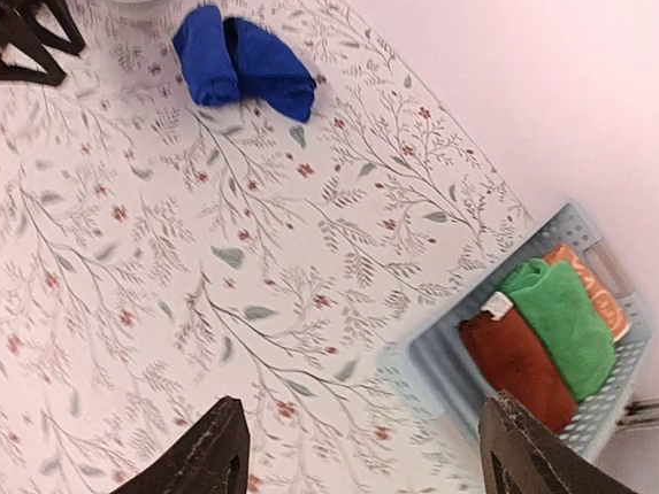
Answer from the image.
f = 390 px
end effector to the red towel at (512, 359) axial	17.4 centimeters
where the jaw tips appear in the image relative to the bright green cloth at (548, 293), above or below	below
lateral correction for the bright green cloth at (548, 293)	right
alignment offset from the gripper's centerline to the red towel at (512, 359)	right 13.9 centimeters, then down 16.8 centimeters
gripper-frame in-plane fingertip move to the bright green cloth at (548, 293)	right 18.3 centimeters, then down 12.9 centimeters
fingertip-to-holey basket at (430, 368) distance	21.6 centimeters
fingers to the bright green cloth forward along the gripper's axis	21.9 centimeters
